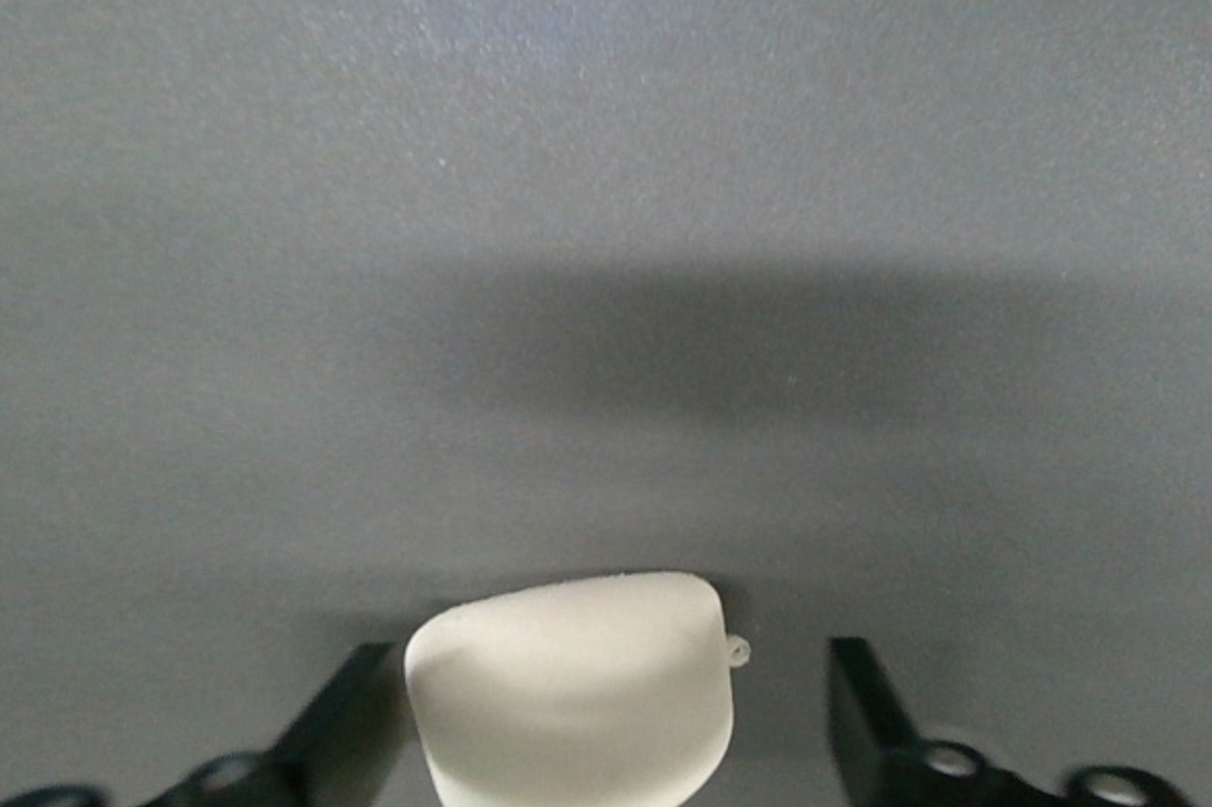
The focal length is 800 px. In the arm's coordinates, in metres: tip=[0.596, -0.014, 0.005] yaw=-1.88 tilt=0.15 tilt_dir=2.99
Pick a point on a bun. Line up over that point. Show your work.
Bun: at (573, 712)
Going straight down, the gripper lands at: (617, 698)
Offset right in the picture ~ -0.007 m
Offset up in the picture ~ 0.011 m
Picture right, in the arm's axes = (cos(yaw), sin(yaw)) = (cos(-1.88), sin(-1.88)) = (-0.304, -0.953)
Picture up, in the arm's axes = (-sin(yaw), cos(yaw)) = (0.953, -0.304)
Move = offset right * picture right + offset up * picture up = -0.007 * (-0.304, -0.953) + 0.011 * (0.953, -0.304) = (0.013, 0.003) m
Goal = tip + move = (0.596, -0.014) + (0.013, 0.003) = (0.609, -0.011) m
Length of the move = sqrt(0.013**2 + 0.003**2) = 0.013 m
Lined up before the move (within 0.02 m)? 0.013 < 0.02, so yes
